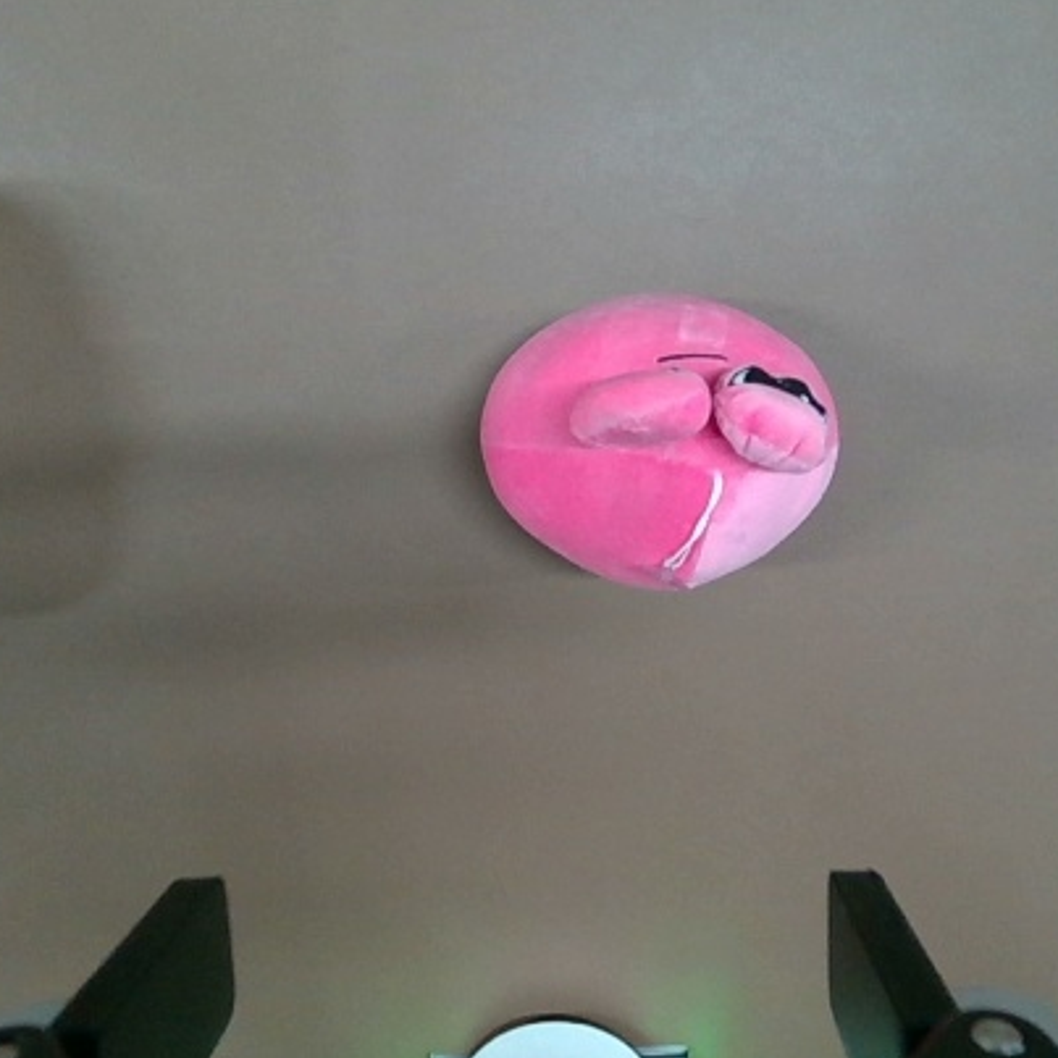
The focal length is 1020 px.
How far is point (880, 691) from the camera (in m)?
0.660
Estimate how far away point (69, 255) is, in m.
0.581
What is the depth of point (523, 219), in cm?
58.2
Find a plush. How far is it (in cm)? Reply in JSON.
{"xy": [657, 429], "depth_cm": 42.5}
